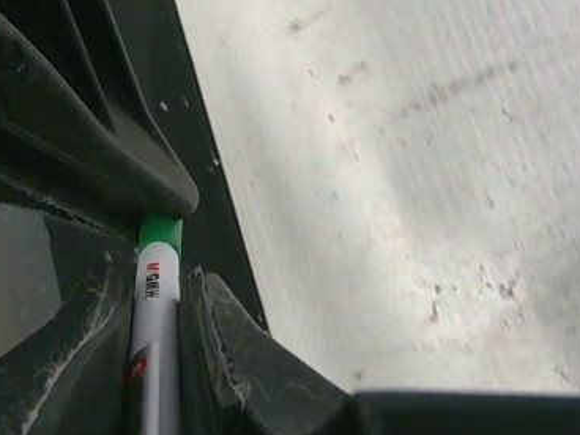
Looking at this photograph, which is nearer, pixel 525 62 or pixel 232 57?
pixel 525 62

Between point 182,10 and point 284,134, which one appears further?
point 182,10

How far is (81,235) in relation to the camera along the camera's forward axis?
387mm

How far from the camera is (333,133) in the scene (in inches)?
12.21

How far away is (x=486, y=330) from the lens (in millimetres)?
280

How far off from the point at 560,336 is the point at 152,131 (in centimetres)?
17.1

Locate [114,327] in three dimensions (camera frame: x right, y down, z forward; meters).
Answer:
(-0.027, 0.017, 0.103)

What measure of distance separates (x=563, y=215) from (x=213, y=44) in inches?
6.98

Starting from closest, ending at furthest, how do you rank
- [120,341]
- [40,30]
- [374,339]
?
[120,341]
[40,30]
[374,339]

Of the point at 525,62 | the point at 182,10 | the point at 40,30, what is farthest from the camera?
the point at 182,10

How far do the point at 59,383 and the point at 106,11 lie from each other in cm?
12.2

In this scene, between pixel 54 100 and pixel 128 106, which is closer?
pixel 54 100

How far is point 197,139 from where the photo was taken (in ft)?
1.140

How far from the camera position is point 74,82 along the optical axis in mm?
156

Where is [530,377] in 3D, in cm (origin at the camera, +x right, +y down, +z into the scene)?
(8.6, 5.9, 27.2)

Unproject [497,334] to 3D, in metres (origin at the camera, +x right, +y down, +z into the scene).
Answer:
(0.076, 0.044, 0.277)

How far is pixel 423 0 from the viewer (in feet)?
0.952

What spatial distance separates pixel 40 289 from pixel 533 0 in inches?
12.00

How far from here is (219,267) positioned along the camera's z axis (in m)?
0.341

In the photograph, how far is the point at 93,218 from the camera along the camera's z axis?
0.554 feet

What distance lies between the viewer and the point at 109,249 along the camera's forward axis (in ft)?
1.231

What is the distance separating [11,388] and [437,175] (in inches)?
9.20

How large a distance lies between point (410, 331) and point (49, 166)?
0.184 metres
